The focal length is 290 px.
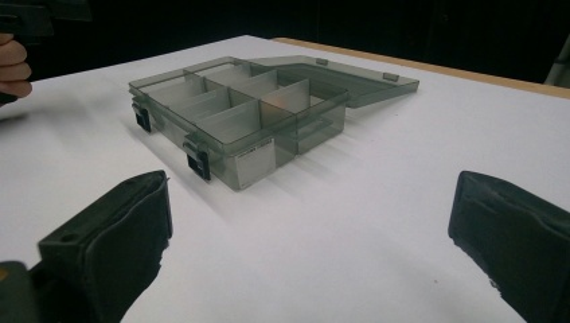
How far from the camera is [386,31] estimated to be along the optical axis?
1408 millimetres

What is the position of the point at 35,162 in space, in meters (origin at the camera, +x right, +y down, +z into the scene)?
(-0.231, 0.001, 0.269)

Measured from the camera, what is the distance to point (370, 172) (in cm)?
22.7

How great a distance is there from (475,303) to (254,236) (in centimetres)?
11.9

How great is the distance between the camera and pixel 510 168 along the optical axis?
22.1 cm

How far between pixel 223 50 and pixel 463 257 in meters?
0.546

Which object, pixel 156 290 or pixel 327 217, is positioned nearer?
pixel 156 290

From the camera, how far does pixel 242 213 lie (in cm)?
19.8

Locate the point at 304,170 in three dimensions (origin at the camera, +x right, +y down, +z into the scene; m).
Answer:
(0.016, 0.007, 0.235)

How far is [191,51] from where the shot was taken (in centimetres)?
58.5

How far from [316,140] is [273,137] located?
0.057m

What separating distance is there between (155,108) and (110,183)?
0.078 metres

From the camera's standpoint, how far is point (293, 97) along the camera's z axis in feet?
0.916

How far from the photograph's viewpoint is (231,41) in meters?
0.641

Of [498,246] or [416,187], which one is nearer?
[498,246]

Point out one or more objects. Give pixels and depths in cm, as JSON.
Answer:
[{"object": "box", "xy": [248, 113], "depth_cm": 25.0}]

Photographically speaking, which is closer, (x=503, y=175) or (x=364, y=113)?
(x=503, y=175)

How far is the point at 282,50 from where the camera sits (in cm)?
55.5
